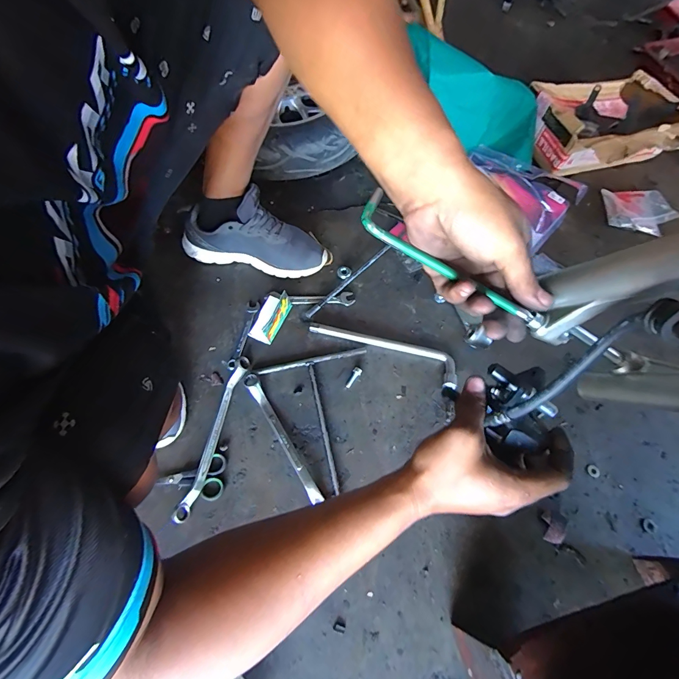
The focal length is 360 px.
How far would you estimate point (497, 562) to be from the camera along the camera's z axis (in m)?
0.49

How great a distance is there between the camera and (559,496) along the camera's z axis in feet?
1.73

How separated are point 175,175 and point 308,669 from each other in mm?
628

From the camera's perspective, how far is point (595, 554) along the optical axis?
495 mm

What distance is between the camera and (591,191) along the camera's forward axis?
838 mm

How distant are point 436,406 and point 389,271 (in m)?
0.28

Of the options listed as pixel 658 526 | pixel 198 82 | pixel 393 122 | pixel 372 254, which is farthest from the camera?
pixel 372 254

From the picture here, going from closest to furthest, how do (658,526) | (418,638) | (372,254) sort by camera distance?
1. (418,638)
2. (658,526)
3. (372,254)

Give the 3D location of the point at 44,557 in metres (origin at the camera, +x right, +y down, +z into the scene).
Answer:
(-0.132, 0.098, 0.161)

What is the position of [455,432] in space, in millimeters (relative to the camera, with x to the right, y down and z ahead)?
(92, 74, 287)

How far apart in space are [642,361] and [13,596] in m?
0.52

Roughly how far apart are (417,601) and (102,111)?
23.23 inches

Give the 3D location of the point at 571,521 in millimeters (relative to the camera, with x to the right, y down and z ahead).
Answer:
(332, 259, 514)

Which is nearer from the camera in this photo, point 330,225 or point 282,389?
point 282,389

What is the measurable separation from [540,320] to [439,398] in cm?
32.3

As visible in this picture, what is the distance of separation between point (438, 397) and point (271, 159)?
0.57 metres

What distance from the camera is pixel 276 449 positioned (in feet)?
1.79

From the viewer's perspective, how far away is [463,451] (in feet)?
0.93

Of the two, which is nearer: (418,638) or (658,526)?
(418,638)

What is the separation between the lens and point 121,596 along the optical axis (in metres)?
0.20

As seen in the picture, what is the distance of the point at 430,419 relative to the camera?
575 mm

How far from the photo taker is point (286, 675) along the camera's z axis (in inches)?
16.63

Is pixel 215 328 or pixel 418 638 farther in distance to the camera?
pixel 215 328
